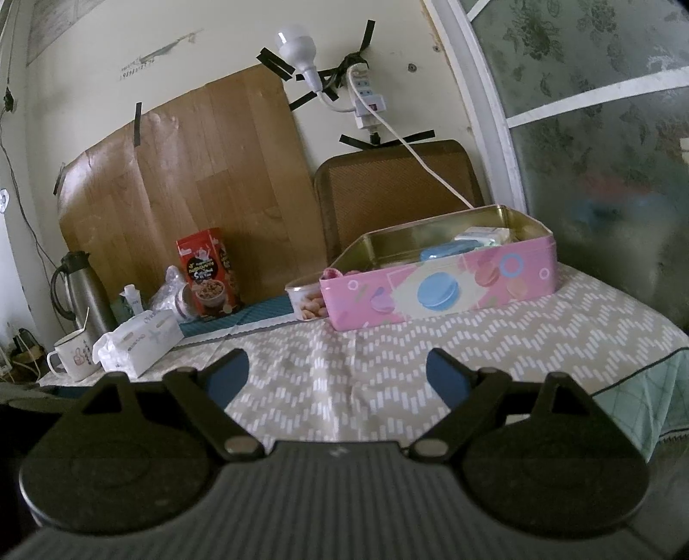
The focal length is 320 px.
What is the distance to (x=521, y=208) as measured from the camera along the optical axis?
2.053 ft

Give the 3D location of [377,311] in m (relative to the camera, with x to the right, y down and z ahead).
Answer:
(0.047, 0.040, 0.369)

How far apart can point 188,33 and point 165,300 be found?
0.68 m

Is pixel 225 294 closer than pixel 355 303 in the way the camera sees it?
No

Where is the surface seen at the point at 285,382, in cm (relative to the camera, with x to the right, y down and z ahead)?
(-5.2, 10.6, 30.8)

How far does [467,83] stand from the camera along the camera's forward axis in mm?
585

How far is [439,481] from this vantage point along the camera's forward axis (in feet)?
0.15

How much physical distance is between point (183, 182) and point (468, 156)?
2.151ft

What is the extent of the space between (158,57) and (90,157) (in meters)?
0.33

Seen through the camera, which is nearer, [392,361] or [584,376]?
[584,376]

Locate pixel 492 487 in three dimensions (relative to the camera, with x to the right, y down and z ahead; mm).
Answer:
(27, 36, 41)

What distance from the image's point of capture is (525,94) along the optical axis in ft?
1.52

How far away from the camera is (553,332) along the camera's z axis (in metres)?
0.24

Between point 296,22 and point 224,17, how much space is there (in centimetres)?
19.2

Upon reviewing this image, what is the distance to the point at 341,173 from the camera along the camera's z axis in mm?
657

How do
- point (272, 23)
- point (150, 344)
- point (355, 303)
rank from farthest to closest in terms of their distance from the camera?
point (272, 23)
point (150, 344)
point (355, 303)

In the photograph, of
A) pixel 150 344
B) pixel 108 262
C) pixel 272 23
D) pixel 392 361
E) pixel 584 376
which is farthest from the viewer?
pixel 108 262

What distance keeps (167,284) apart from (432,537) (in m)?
0.78

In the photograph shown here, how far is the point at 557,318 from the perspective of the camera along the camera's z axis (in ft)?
0.83

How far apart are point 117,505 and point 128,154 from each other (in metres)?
0.87

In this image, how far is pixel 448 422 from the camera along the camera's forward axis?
64 millimetres

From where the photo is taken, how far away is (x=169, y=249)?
28.17 inches
